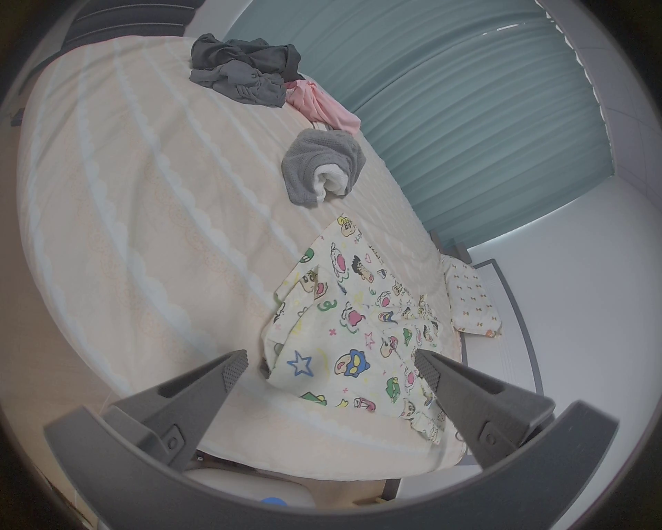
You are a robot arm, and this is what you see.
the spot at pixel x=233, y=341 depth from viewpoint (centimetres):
13.9
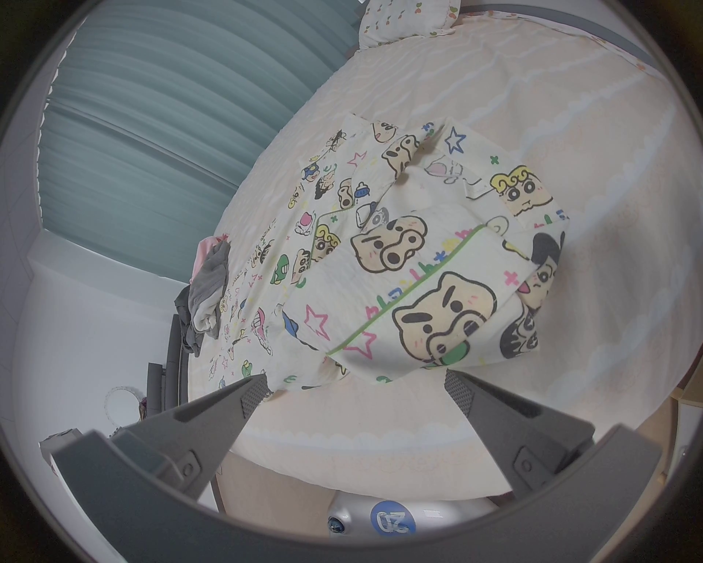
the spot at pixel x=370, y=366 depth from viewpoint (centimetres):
11.4
